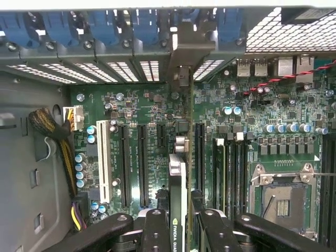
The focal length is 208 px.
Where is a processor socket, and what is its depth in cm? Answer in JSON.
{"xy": [283, 202], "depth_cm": 23.2}
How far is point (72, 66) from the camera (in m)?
0.13
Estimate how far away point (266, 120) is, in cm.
22.6
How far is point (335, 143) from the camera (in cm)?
22.7
